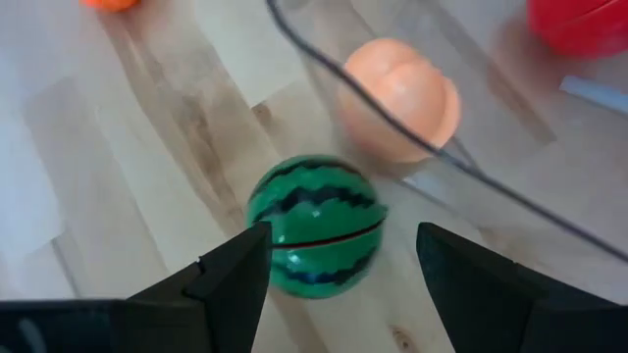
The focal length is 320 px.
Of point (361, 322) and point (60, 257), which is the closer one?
point (361, 322)

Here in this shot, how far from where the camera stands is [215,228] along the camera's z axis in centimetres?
18.1

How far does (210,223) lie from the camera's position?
182 mm

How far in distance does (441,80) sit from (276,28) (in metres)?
0.114

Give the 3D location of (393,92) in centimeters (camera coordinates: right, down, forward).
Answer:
(3.3, -3.8, 13.7)

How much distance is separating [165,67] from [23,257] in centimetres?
14.5

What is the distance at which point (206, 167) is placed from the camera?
7.45 inches

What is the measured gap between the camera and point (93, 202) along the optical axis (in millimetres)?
193

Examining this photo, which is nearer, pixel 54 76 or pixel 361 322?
pixel 361 322

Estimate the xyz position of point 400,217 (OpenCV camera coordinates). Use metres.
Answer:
(0.045, 0.020, 0.171)

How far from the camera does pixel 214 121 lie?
0.195 metres

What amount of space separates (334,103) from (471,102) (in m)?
0.078

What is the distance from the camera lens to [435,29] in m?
0.190

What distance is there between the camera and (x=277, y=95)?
19.3cm

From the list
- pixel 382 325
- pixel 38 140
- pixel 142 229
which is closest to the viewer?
pixel 382 325

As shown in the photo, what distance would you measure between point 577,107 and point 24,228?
1.089 ft

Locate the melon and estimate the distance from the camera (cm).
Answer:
[316,225], 11.9 cm

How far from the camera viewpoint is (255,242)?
8.6 centimetres
